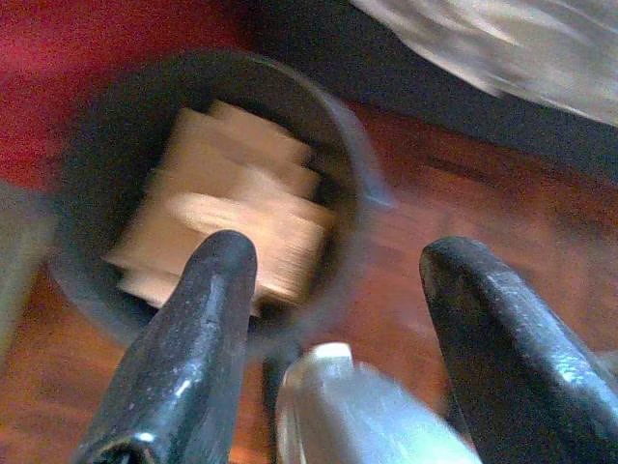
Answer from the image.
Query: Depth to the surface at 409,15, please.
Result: The depth is 458 millimetres.
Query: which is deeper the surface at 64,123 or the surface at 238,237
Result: the surface at 64,123
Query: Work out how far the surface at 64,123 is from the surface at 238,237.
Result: roughly 360 millimetres
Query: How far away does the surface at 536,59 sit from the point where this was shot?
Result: I'd estimate 465 millimetres.
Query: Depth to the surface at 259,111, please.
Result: About 469 millimetres from the camera.
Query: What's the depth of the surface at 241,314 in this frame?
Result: 78 millimetres from the camera.
